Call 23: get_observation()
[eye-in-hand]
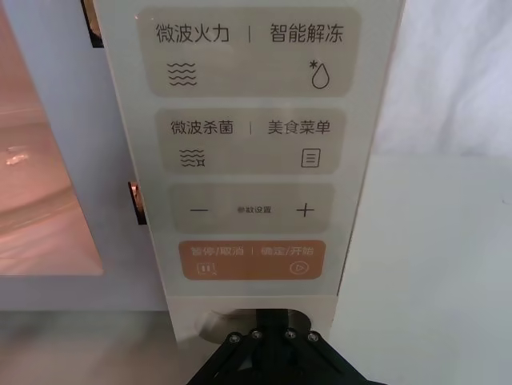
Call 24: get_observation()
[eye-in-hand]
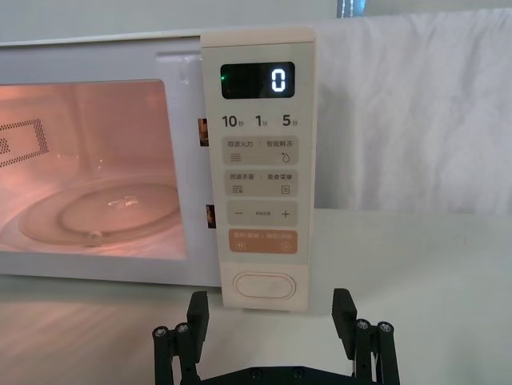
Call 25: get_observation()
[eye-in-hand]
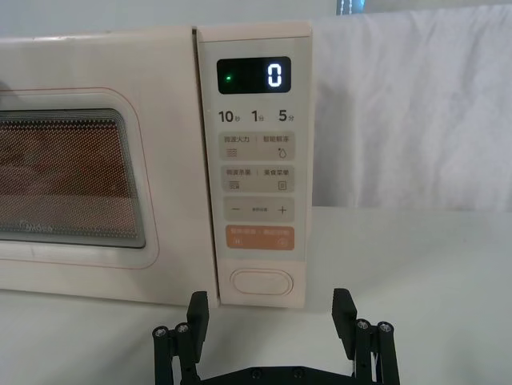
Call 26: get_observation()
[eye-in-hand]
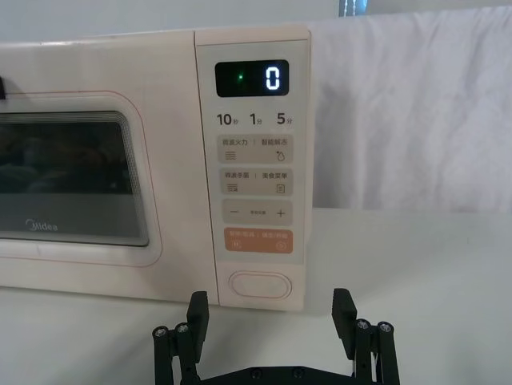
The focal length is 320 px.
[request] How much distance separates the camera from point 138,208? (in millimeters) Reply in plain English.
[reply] About 284 mm.
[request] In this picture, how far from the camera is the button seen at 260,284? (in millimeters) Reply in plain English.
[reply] The button seen at 260,284 sits about 289 mm away.
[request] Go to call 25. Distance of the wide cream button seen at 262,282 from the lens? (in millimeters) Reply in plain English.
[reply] I'd say 290 mm.
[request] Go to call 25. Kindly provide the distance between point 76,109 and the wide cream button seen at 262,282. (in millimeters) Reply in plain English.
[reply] Estimated: 216 mm.
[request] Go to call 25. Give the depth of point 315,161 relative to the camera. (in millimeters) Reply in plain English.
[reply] 619 mm.
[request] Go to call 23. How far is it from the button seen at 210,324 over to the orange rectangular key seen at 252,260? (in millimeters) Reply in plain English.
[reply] approx 51 mm
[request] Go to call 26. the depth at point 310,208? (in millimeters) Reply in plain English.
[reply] 265 mm, roughly.
